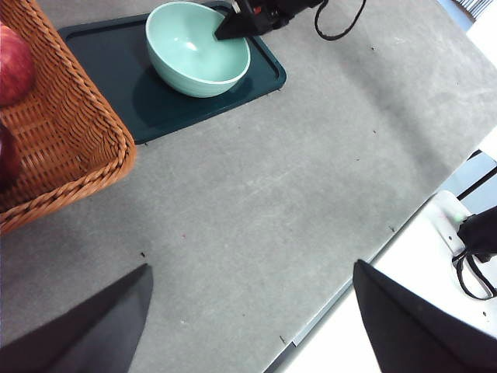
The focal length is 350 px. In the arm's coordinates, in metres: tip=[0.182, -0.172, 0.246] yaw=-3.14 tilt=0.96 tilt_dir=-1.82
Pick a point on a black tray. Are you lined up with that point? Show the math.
Black tray: at (109, 48)
Spot straight below the gripper: (165, 354)
Offset right in the picture ≈ -0.110 m
Offset up in the picture ≈ 0.320 m
Picture right, in the arm's axes = (cos(yaw), sin(yaw)) = (cos(-3.14), sin(-3.14)) = (-1.000, -0.002)
Picture up, in the arm's axes = (-sin(yaw), cos(yaw)) = (0.002, -1.000)
Move = offset right × picture right + offset up × picture up = -0.110 × (-1.000, -0.002) + 0.320 × (0.002, -1.000) = (0.111, -0.320) m
Target = tip + move = (0.182, -0.172) + (0.111, -0.320) = (0.293, -0.492) m
Length of the move = √(0.111² + (-0.320)²) = 0.339 m
Lined up (within 0.02 m)? 0.339 ≥ 0.02, so no
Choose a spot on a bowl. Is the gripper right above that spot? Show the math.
Bowl: at (200, 65)
Spot straight below the gripper: (165, 354)
Offset right in the picture ≈ -0.003 m
Offset up in the picture ≈ 0.335 m
Picture right, in the arm's axes = (cos(yaw), sin(yaw)) = (cos(-3.14), sin(-3.14)) = (-1.000, -0.002)
Picture up, in the arm's axes = (-sin(yaw), cos(yaw)) = (0.002, -1.000)
Move = offset right × picture right + offset up × picture up = -0.003 × (-1.000, -0.002) + 0.335 × (0.002, -1.000) = (0.004, -0.335) m
Target = tip + move = (0.182, -0.172) + (0.004, -0.335) = (0.186, -0.507) m
Length of the move = √(0.004² + (-0.335)²) = 0.335 m
Lined up (within 0.02 m)? 0.335 ≥ 0.02, so no
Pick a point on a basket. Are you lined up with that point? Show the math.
Basket: at (74, 144)
Spot straight below the gripper: (165, 354)
Offset right in the picture ≈ -0.113 m
Offset up in the picture ≈ 0.173 m
Picture right, in the arm's axes = (cos(yaw), sin(yaw)) = (cos(-3.14), sin(-3.14)) = (-1.000, -0.002)
Picture up, in the arm's axes = (-sin(yaw), cos(yaw)) = (0.002, -1.000)
Move = offset right × picture right + offset up × picture up = -0.113 × (-1.000, -0.002) + 0.173 × (0.002, -1.000) = (0.113, -0.173) m
Target = tip + move = (0.182, -0.172) + (0.113, -0.173) = (0.295, -0.345) m
Length of the move = √(0.113² + (-0.173)²) = 0.207 m
Lined up (within 0.02 m)? 0.207 ≥ 0.02, so no
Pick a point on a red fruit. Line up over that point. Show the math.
Red fruit: at (16, 58)
Spot straight below the gripper: (165, 354)
Offset right in the picture ≈ -0.162 m
Offset up in the picture ≈ 0.205 m
Picture right, in the arm's axes = (cos(yaw), sin(yaw)) = (cos(-3.14), sin(-3.14)) = (-1.000, -0.002)
Picture up, in the arm's axes = (-sin(yaw), cos(yaw)) = (0.002, -1.000)
Move = offset right × picture right + offset up × picture up = -0.162 × (-1.000, -0.002) + 0.205 × (0.002, -1.000) = (0.162, -0.205) m
Target = tip + move = (0.182, -0.172) + (0.162, -0.205) = (0.344, -0.377) m
Length of the move = √(0.162² + (-0.205)²) = 0.261 m
Already lined up (within 0.02 m)? 0.261 ≥ 0.02, so no
